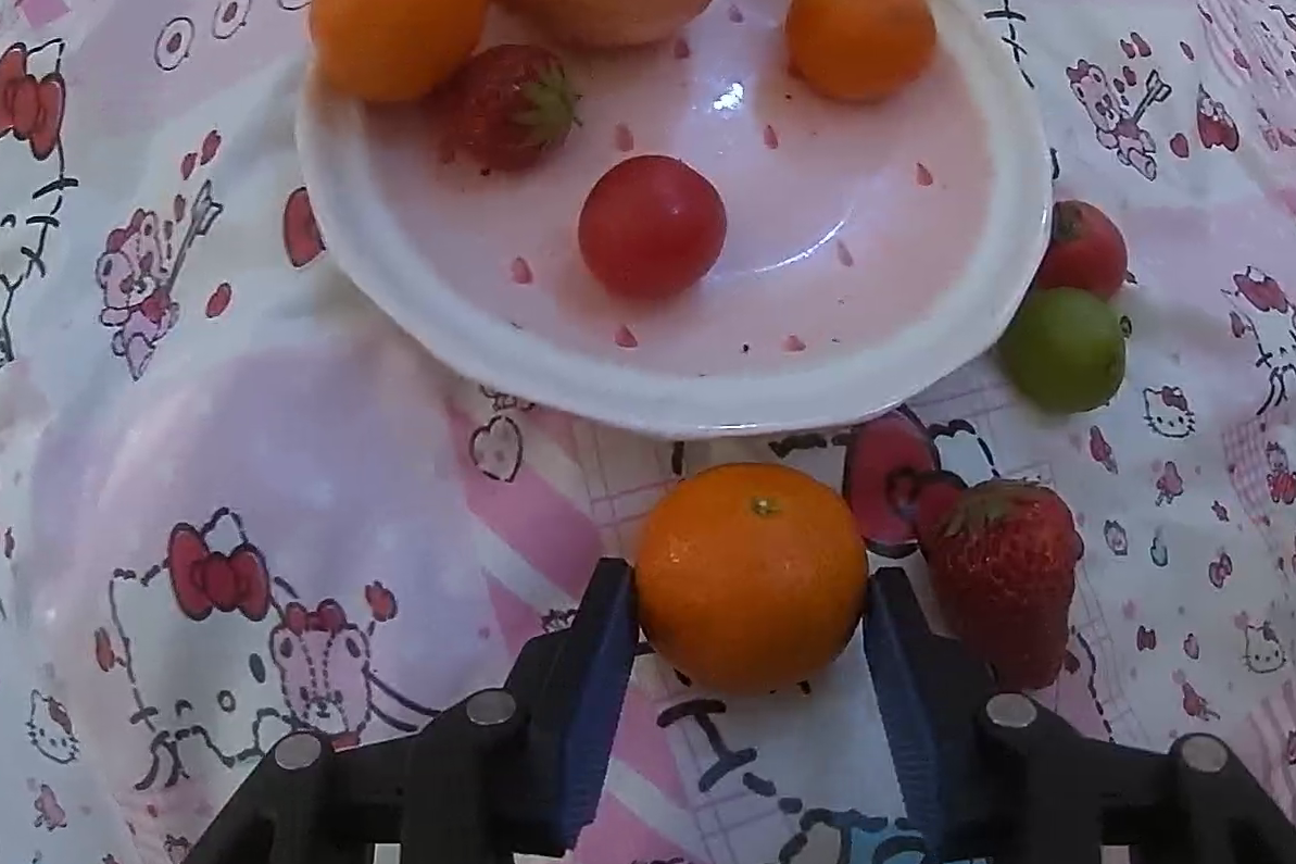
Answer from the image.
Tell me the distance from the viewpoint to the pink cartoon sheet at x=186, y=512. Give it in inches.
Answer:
4.0 in or so.
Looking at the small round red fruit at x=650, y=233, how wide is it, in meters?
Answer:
It measures about 0.032 m.
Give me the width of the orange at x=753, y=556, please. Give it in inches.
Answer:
I'd put it at 1.6 in.
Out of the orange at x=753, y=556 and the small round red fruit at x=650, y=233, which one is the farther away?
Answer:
It would be the small round red fruit.
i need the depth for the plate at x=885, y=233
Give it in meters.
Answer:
The depth is 0.174 m.
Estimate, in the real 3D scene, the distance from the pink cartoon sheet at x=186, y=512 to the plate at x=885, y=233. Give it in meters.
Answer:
It comes to 0.183 m.
